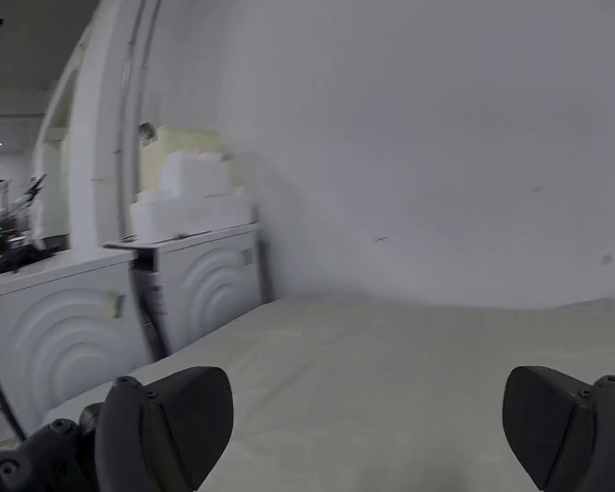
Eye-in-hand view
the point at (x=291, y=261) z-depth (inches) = 59
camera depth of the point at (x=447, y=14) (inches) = 34
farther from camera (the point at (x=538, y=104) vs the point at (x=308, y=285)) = point at (x=308, y=285)
